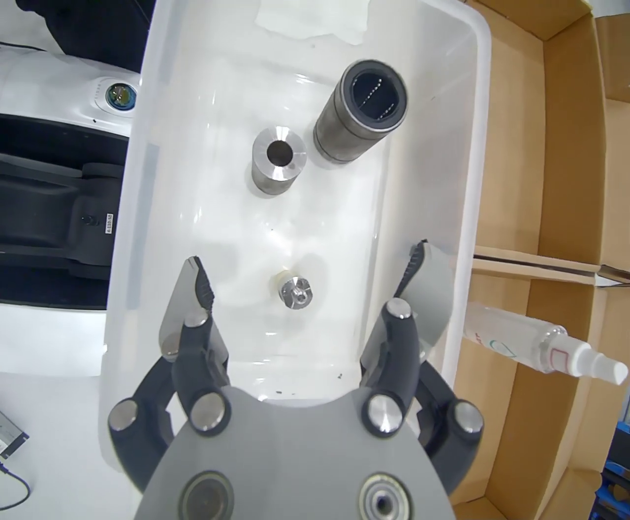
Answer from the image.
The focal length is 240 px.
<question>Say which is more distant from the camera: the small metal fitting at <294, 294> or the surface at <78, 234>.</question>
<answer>That would be the surface at <78, 234>.</answer>
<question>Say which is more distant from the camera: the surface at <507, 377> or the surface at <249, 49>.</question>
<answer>That would be the surface at <507, 377>.</answer>
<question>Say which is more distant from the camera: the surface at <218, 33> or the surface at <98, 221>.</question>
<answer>That would be the surface at <98, 221>.</answer>
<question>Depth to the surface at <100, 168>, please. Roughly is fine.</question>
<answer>Around 452 millimeters.</answer>
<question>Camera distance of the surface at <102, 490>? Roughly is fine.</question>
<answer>It's about 431 millimeters away.</answer>
